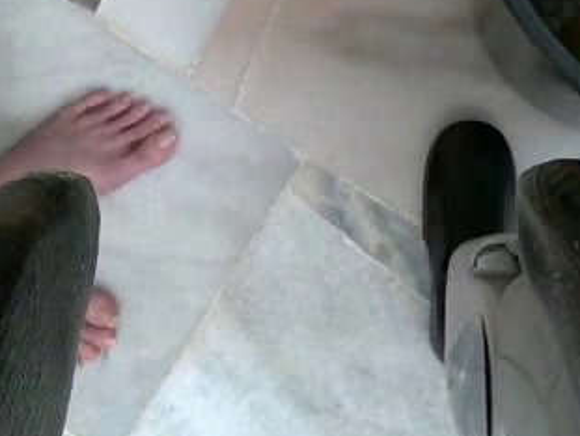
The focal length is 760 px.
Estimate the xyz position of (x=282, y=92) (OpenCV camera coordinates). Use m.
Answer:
(-0.006, -0.106, 0.626)

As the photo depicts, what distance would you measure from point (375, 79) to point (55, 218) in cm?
55.4

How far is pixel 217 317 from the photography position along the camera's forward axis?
2.180ft

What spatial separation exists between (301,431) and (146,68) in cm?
34.4

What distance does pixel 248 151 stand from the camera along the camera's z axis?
0.652 m

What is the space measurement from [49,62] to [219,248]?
0.784ft

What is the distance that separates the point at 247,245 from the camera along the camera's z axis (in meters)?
0.658

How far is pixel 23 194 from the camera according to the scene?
0.281 feet

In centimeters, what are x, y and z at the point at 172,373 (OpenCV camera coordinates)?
(-10.4, 13.6, 67.8)

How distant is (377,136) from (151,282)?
0.781ft

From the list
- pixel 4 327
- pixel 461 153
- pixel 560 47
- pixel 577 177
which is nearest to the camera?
pixel 4 327

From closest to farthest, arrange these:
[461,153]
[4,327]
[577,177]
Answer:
[4,327] < [577,177] < [461,153]

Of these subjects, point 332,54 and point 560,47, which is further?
point 332,54

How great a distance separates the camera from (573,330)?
8.8cm

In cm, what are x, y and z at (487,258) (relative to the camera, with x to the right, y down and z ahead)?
(10.3, 2.0, 39.9)

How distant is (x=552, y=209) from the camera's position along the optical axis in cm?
9.3

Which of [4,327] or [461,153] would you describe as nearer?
[4,327]

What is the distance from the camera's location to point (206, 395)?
0.672 meters

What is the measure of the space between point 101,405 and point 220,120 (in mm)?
280

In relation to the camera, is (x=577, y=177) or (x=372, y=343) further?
(x=372, y=343)

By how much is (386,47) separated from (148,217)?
0.845 feet

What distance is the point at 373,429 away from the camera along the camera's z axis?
2.105ft

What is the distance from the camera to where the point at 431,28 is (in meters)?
0.606
